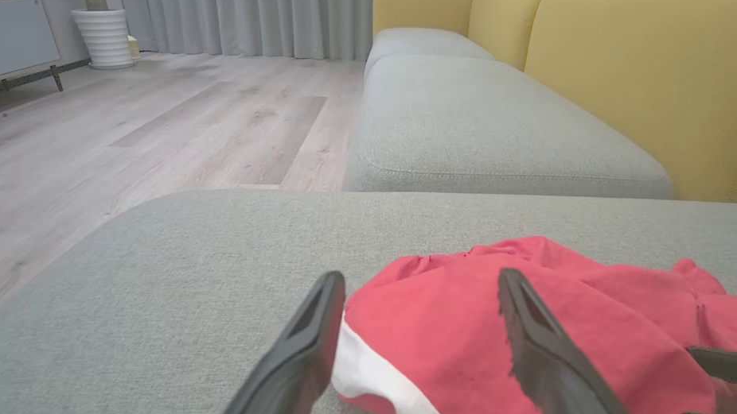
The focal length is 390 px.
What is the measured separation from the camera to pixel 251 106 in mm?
2213

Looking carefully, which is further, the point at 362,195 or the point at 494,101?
the point at 494,101

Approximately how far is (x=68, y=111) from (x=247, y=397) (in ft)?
8.126

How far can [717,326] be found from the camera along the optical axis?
0.167 meters

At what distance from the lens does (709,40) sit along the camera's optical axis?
60.5 cm

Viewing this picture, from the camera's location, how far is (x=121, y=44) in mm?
3019

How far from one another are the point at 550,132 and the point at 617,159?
0.124 metres

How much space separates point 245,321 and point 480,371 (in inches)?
6.59

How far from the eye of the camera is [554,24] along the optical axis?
49.38 inches

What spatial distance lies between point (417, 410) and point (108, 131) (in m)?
2.040

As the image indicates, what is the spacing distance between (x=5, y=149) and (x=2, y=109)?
0.694 metres

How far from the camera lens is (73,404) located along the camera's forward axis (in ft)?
0.696

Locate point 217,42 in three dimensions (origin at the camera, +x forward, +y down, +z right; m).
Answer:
(3.674, -1.415, -1.287)

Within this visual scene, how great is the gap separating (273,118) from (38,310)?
5.935 feet

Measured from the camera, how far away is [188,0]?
3537 mm

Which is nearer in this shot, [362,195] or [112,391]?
[112,391]

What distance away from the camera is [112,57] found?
3.003 meters

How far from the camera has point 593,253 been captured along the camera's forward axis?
306 millimetres

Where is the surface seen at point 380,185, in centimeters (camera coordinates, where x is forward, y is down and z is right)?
(61.0, -3.2, 2.0)

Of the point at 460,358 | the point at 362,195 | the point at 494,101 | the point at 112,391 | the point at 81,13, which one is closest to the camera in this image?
the point at 460,358

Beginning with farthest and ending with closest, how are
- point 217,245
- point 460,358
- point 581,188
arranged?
point 581,188 → point 217,245 → point 460,358

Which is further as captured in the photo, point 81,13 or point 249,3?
point 249,3

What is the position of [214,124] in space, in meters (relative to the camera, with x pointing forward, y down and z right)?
(1.912, -0.372, -0.694)
